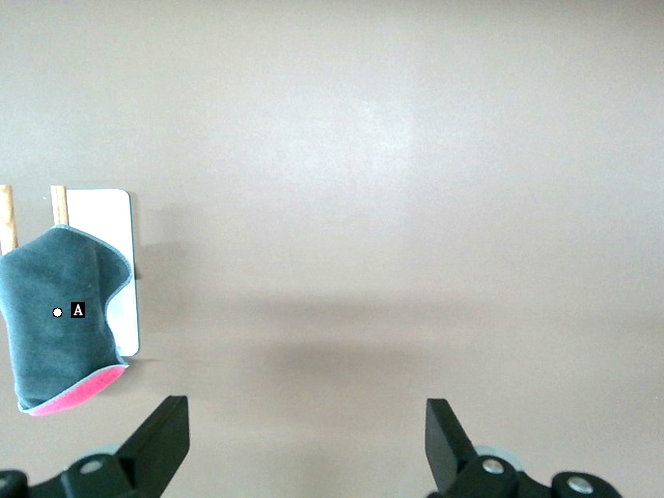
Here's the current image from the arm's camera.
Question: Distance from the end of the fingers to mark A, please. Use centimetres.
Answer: approximately 44.3 centimetres

